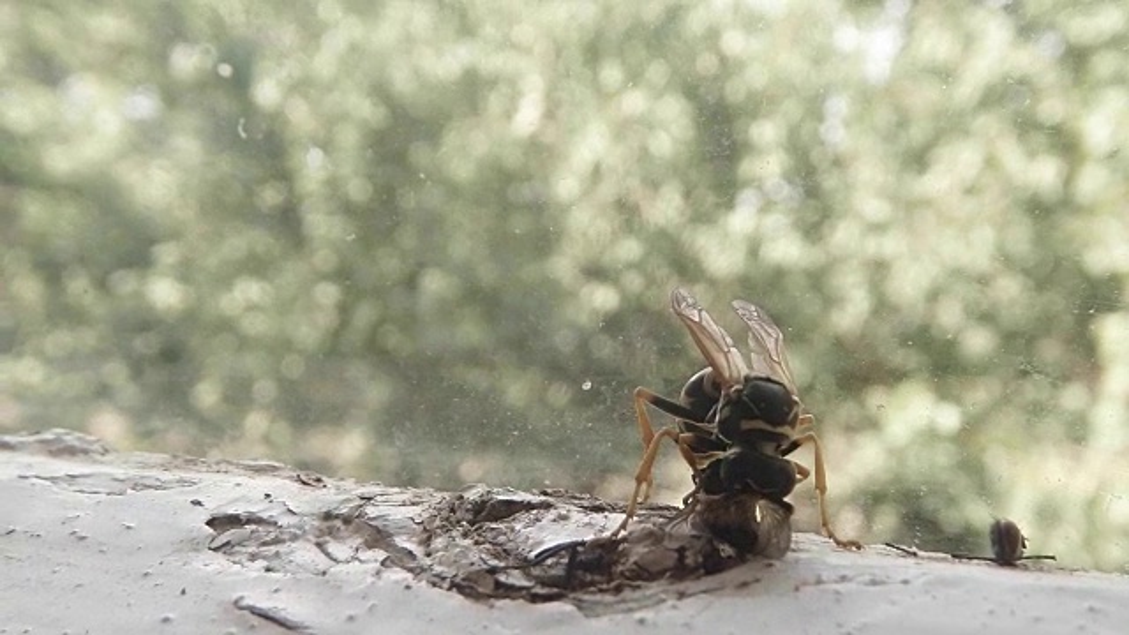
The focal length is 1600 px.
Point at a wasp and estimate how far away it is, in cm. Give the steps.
Position in the image: (734, 429)
Opposite edges: (688, 293), (762, 547)
Apparent size = √((762 − 688)² + (547 − 293)²) = 265 px
Actual size ≈ 1.1 cm
Distance from the camera = focal length × actual size / apparent size = 1600 × 1.1 / 265 = 6.6 cm
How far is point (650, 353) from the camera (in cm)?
9.3
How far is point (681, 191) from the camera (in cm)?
9.7
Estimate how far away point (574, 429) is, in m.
0.094
